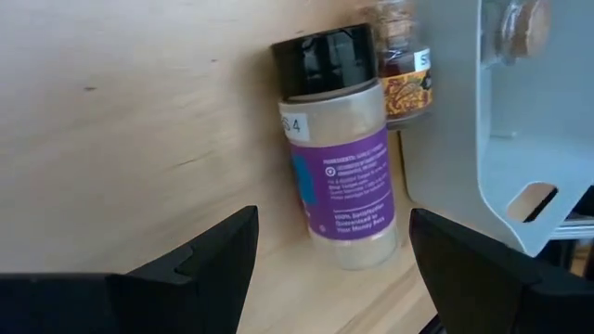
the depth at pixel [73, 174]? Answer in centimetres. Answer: That's 10.7cm.
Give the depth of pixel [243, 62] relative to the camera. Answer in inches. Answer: 5.3in, roughly.
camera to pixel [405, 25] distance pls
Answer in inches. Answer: Looks like 5.5in.
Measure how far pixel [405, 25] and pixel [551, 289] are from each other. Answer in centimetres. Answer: Around 12.4cm.
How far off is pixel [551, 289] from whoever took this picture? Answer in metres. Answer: About 0.054m from the camera.
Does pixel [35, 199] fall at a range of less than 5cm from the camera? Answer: No.
